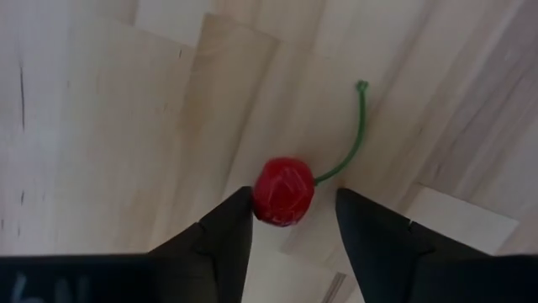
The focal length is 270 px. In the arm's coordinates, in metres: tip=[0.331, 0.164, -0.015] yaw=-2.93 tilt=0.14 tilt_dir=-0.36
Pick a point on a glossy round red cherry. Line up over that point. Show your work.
Glossy round red cherry: at (284, 189)
Going straight down, the gripper lands at: (296, 201)
Gap right in the image ~ -0.004 m
Gap up in the image ~ 0.012 m
Image right, in the arm's axes = (cos(yaw), sin(yaw)) = (cos(-2.93), sin(-2.93)) = (-0.978, -0.210)
Image up, in the arm's axes = (-sin(yaw), cos(yaw)) = (0.210, -0.978)
Move = gap right * image right + gap up * image up = -0.004 * (-0.978, -0.210) + 0.012 * (0.210, -0.978) = (0.006, -0.011) m
Target = tip + move = (0.331, 0.164) + (0.006, -0.011) = (0.337, 0.153) m
Length of the move = sqrt(0.006**2 + (-0.011)**2) = 0.013 m
Lined up before the move (within 0.02 m)? 0.013 < 0.02, so yes
